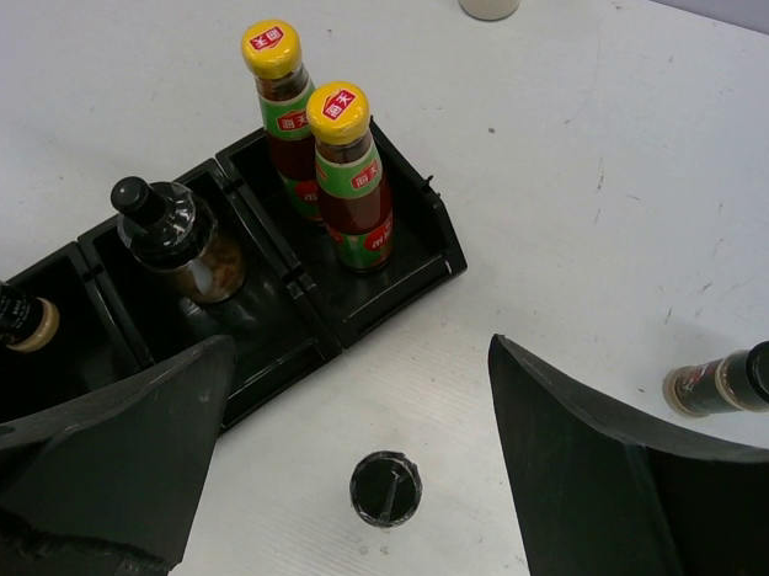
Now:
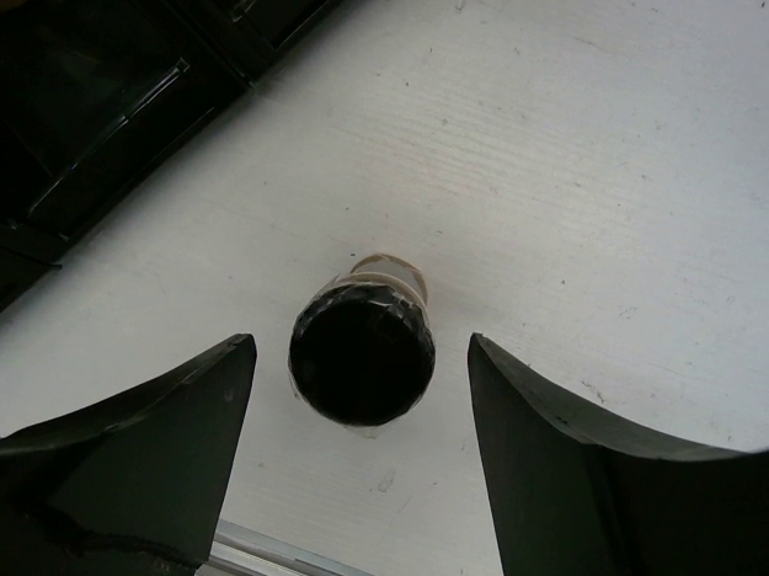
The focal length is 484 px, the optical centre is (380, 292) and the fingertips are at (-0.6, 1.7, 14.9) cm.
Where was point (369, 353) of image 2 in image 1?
[390, 485]
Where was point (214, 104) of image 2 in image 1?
[323, 359]
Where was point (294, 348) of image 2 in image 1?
[354, 480]
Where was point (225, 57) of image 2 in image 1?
[335, 337]
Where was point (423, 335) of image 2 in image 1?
[417, 477]
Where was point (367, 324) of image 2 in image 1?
[391, 470]
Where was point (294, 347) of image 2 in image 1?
[354, 479]
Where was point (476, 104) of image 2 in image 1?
[451, 372]
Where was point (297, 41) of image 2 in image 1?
[370, 333]
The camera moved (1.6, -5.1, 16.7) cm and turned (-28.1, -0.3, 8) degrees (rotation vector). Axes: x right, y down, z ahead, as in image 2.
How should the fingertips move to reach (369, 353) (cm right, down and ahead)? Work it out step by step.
In image 1: (390, 485)
Lens distortion: small
Without the rotation = (390, 485) rotated by (28.1, 0.3, -8) degrees = (401, 236)
Disparity in y = 236 − 353 = -117 px
Pixels from centre = 236 − 292 = -56 px
Depth = (focal length × move down − pixels from centre × move ahead) / disparity = (484 × (-5.1) − (-56) × 16.7) / (-117) = (-2468.4 − (-935.2)) / (-117) = -1533.2 / (-117) = 13.1 cm
Right of the camera = (x − centre x) × depth / focal length = (369 − 380) × 13.1 / 484 = -0.3 cm
Down from the camera = (y − centre y) × depth / focal length = (353 − 292) × 13.1 / 484 = 1.7 cm
Offset = (right, down, depth) − fingertips = (-0.3, 1.7, 13.1) − (-0.6, 1.7, 14.9) = (0.3, 0.0, -1.8) cm
Is that point where the fingertips would close? maybe
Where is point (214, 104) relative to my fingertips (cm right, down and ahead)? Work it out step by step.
In image 1: (323, 359)
Lens distortion: small
Without the rotation = (323, 359) rotated by (28.1, 0.3, -8) degrees = (316, 122)
Disparity in x = 316 − 214 = 102 px
Pixels from centre = 316 − 380 = -64 px
Depth = (focal length × move right − pixels from centre × move ahead) / disparity = (484 × 1.6 − (-64) × 16.7) / 102 = (774.4 − (-1068.8)) / 102 = 1843.2 / 102 = 18.1 cm
Right of the camera = (x − centre x) × depth / focal length = (214 − 380) × 18.1 / 484 = -6.2 cm
Down from the camera = (y − centre y) × depth / focal length = (104 − 292) × 18.1 / 484 = -7.0 cm
Offset = (right, down, depth) − fingertips = (-6.2, -7.0, 18.1) − (-0.6, 1.7, 14.9) = (-5.6, -8.7, 3.2) cm
Is that point where the fingertips would close? no
